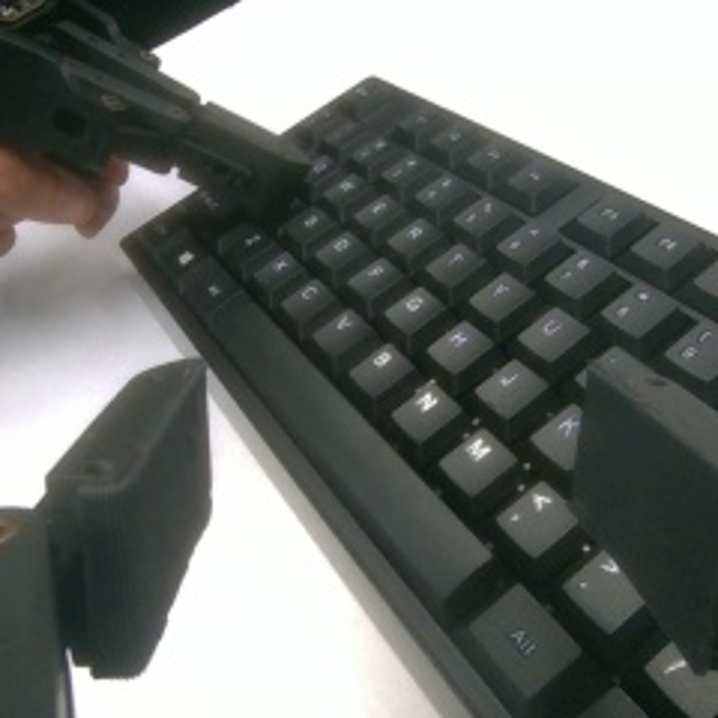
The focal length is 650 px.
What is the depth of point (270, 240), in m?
0.22
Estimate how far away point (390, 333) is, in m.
0.18
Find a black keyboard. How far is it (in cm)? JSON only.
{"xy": [399, 318], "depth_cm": 17.9}
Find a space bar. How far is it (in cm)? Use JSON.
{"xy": [435, 551], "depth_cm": 13.8}
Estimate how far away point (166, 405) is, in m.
0.08
